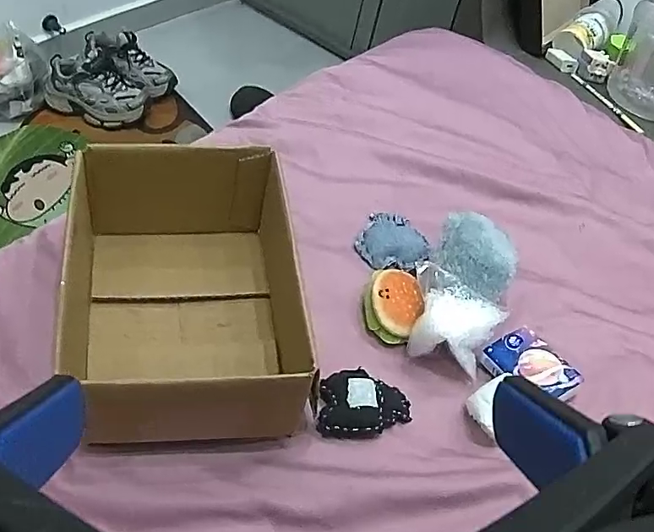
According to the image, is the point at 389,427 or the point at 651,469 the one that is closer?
the point at 651,469

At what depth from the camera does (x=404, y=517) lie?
0.384m

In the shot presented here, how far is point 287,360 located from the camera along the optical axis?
42.2 cm

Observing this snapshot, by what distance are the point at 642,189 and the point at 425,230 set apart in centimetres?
31.1

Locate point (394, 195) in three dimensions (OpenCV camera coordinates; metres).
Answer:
(0.064, -0.066, 0.593)

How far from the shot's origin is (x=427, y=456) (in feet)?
1.371

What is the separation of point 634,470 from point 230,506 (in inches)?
13.20

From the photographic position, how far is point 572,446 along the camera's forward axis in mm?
99

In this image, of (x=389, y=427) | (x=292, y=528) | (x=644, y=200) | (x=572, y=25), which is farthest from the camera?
(x=572, y=25)

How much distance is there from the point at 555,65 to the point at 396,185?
505 millimetres

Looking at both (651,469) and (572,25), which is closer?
(651,469)

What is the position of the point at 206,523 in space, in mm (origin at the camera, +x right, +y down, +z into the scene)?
(-73, 161, 364)

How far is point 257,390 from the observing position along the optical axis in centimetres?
35.1

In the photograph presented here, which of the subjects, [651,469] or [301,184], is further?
[301,184]

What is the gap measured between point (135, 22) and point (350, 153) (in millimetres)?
1165

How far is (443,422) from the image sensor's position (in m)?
0.442

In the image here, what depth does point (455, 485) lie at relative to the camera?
398 mm

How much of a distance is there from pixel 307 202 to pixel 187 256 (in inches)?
5.02

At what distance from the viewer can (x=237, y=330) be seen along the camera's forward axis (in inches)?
18.19

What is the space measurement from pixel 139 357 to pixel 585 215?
0.462 meters

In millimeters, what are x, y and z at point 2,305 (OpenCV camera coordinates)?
(-242, 32, 427)

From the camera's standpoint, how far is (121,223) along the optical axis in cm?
48.6

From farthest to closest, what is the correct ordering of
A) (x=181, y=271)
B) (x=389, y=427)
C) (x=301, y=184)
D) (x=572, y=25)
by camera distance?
(x=572, y=25) > (x=301, y=184) > (x=181, y=271) > (x=389, y=427)
